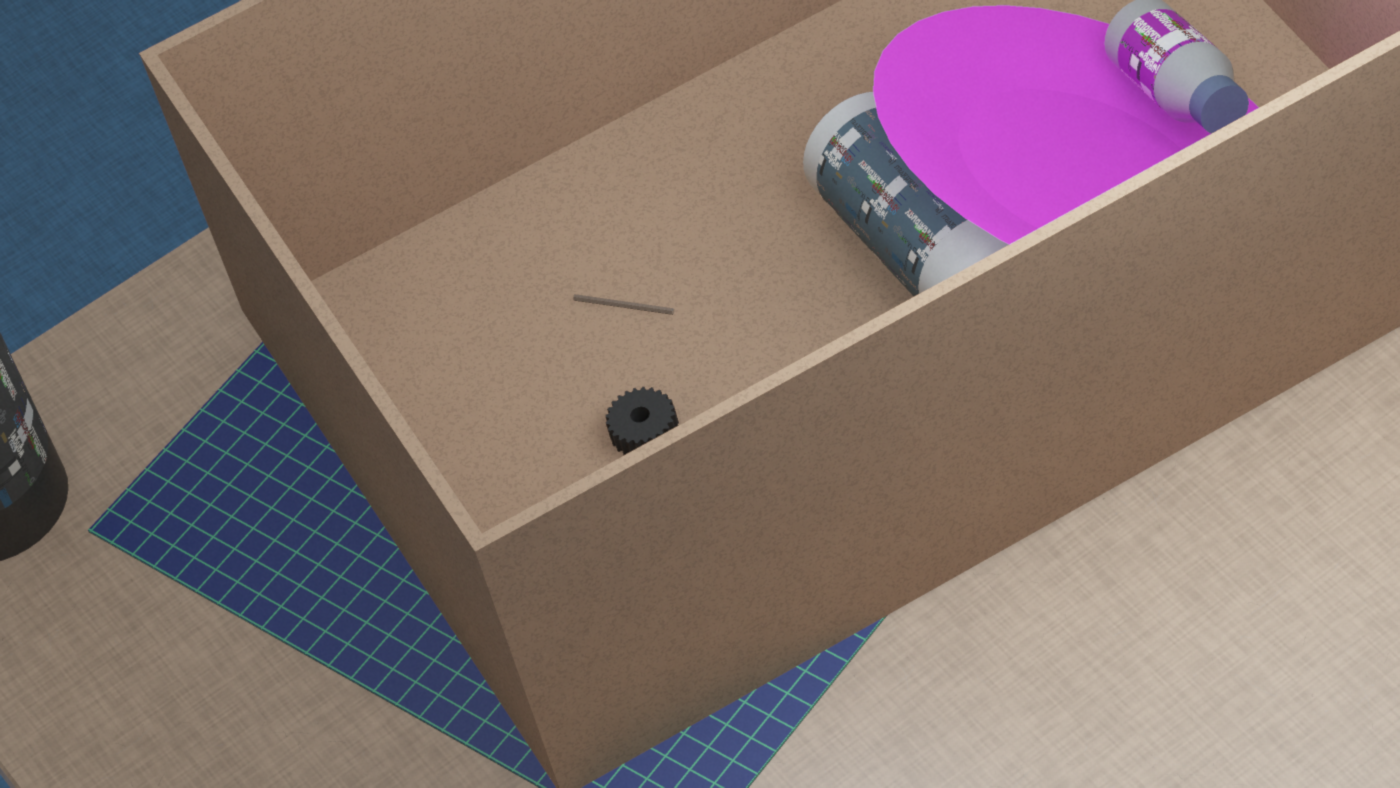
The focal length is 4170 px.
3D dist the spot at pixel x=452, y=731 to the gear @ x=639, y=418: 0.2 m
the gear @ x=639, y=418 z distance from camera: 2.3 m
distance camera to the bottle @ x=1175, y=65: 2.3 m
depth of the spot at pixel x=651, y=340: 2.3 m
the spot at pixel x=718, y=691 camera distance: 2.2 m
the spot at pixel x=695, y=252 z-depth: 2.4 m
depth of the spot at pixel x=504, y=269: 2.4 m
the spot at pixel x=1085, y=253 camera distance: 2.1 m
